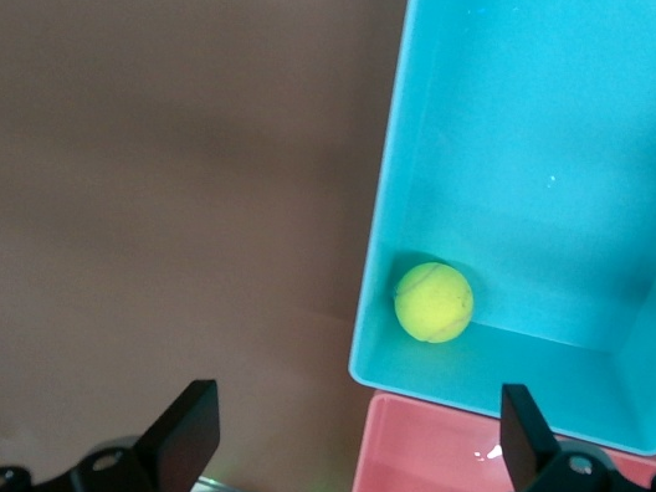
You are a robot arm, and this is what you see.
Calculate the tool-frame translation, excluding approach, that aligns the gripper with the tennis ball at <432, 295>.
4.1 cm right and 2.3 cm down
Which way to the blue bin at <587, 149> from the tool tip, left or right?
right
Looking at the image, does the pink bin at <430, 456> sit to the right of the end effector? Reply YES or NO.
YES
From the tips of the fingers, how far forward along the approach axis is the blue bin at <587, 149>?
approx. 20.3 cm
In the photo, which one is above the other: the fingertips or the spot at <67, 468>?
the fingertips
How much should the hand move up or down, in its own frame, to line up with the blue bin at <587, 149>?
8.9 cm up
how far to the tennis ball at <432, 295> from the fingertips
approx. 21.1 cm
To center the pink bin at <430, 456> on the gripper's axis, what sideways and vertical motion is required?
5.2 cm right and 23.7 cm down
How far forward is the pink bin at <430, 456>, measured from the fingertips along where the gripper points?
approx. 32.9 cm
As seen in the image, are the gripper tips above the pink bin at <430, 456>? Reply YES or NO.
YES
